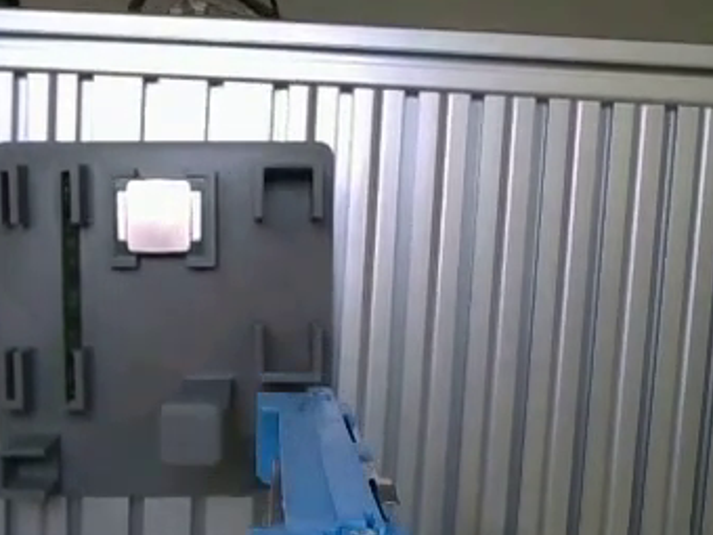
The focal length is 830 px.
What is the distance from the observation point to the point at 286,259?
50.4 cm

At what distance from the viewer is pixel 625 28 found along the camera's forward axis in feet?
4.538

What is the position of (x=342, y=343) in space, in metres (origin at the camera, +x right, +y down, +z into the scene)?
(-0.009, 0.047, 0.513)

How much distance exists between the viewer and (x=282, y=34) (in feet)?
1.686

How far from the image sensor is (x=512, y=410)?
525mm

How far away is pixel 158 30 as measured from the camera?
505 millimetres

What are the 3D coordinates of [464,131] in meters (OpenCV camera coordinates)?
(0.064, -0.082, 0.525)

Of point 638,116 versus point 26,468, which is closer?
point 26,468

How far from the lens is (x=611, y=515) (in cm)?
53.2

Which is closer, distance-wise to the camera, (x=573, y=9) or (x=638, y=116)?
(x=638, y=116)

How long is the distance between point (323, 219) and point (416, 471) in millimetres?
166

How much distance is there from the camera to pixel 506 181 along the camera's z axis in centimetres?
52.9

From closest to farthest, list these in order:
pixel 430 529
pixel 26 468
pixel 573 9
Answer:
pixel 26 468 < pixel 430 529 < pixel 573 9

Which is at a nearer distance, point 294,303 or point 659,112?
point 294,303

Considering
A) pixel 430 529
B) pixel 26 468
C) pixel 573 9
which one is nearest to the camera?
pixel 26 468

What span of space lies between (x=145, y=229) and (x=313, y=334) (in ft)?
0.385

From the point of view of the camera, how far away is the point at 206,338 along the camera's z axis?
0.498 metres

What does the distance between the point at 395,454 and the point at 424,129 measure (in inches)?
7.85

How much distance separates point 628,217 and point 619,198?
13 millimetres

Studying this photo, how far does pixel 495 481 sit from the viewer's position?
522 millimetres

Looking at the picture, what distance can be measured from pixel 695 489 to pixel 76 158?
0.436m

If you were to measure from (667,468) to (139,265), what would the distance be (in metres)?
0.353

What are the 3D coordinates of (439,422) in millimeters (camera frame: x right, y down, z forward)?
(51, 97, 519)
